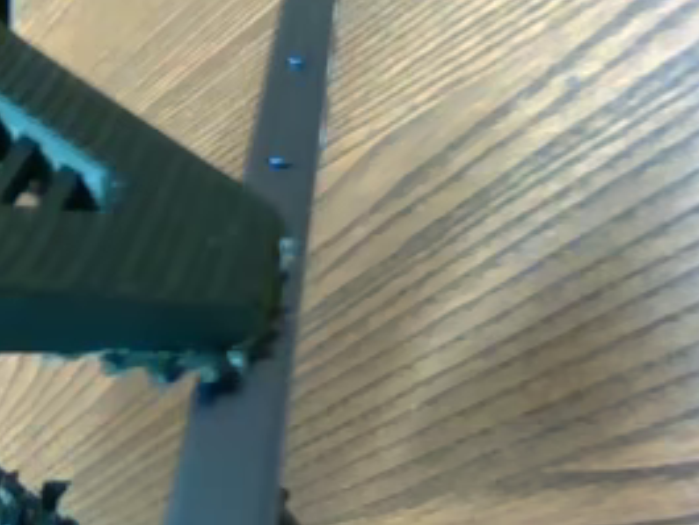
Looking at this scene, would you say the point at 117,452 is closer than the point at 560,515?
No

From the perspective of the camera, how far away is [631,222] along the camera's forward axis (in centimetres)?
24.1

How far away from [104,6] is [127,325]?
448 millimetres

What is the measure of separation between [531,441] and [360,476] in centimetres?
5.6

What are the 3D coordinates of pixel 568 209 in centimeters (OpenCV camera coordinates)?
(5.7, -1.5, 25.3)

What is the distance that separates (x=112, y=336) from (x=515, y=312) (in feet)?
0.661

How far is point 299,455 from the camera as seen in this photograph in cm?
28.7

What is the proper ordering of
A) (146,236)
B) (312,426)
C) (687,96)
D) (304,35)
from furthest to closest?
(312,426)
(687,96)
(304,35)
(146,236)

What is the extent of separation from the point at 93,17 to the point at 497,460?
0.352 metres

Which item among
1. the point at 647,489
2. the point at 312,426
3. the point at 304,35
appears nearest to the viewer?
the point at 304,35

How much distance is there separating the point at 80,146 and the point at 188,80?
0.335 meters

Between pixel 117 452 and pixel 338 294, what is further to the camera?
pixel 117 452

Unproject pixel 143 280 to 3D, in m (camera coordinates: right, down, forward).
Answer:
(-0.015, 0.001, 0.063)

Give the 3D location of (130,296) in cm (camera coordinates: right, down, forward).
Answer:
(-1.6, 0.3, 6.1)

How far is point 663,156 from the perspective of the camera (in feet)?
0.791

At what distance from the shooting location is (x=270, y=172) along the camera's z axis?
0.085m

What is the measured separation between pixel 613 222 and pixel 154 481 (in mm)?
189

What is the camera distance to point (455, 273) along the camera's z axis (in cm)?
27.0

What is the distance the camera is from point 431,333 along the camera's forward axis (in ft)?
0.883

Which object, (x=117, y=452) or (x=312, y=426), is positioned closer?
(x=312, y=426)

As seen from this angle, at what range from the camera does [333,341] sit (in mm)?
292

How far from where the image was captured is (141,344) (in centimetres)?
6.4

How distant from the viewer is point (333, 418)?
0.283 m
